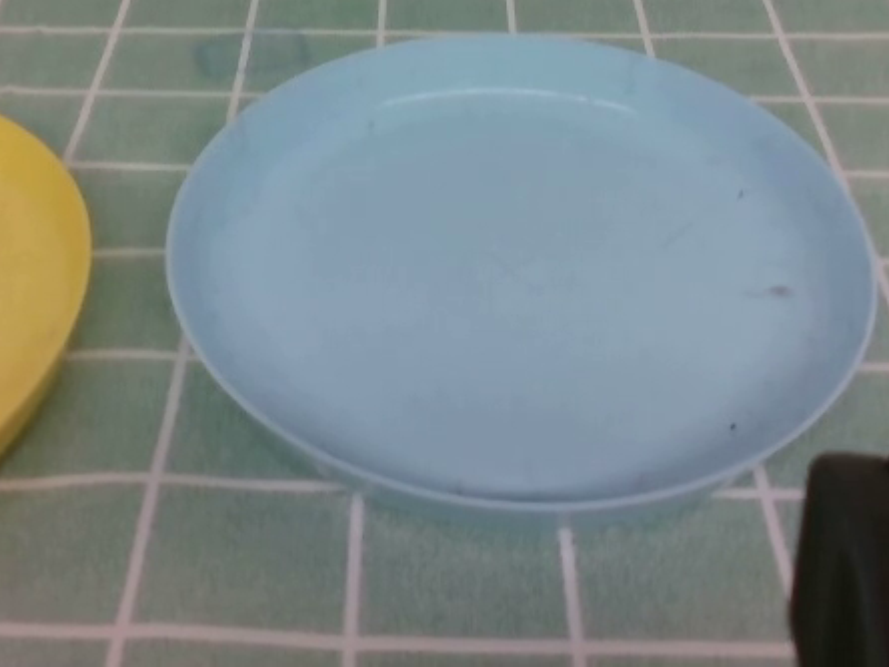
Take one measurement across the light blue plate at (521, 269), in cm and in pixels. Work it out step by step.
Real size: about 18.8 cm
Edge pixels: (167, 274), (873, 274)
Apparent size = 873 - 167 = 706 px
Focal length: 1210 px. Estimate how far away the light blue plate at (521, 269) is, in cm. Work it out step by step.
Distance = focal length * real size / apparent size = 1210 * 18.8 / 706 = 32.2 cm
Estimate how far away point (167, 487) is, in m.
0.290
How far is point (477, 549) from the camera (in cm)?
27.7
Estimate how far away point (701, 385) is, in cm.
31.2
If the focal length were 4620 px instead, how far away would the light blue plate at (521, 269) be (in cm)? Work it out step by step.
Distance = focal length * real size / apparent size = 4620 * 18.8 / 706 = 123.0 cm
